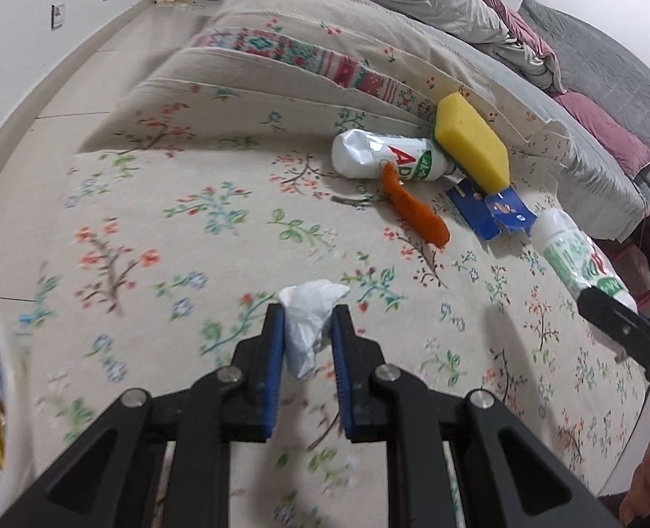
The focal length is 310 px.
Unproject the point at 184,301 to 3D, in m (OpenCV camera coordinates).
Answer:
(-0.069, 0.020, 0.145)

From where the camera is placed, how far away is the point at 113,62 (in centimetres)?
80.9

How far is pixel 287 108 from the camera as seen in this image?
207 mm

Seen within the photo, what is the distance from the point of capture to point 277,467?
0.382 ft

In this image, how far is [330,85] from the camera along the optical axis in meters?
0.207

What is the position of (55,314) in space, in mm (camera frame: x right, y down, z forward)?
(-133, 29, 112)

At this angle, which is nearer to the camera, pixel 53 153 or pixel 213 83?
pixel 213 83

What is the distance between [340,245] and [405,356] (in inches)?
3.15

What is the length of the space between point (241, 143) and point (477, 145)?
0.192 metres

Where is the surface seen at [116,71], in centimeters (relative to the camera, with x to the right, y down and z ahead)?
(-74.7, -68.0, 77.9)

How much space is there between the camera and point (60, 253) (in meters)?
0.128

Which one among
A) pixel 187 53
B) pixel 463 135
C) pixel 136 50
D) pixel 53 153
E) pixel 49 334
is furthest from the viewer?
pixel 136 50

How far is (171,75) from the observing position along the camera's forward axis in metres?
0.169

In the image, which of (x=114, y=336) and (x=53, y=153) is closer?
(x=114, y=336)

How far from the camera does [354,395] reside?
7.5cm

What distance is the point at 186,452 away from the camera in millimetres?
53

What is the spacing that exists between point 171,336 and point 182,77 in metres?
0.168

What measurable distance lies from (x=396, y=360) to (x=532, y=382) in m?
0.125

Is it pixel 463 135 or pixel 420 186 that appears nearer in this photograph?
pixel 463 135

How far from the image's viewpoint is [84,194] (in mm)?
152

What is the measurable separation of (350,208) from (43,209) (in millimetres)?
631

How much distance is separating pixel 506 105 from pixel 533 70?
53.50 inches

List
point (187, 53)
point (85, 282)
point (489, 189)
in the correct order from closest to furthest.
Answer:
point (85, 282) → point (187, 53) → point (489, 189)
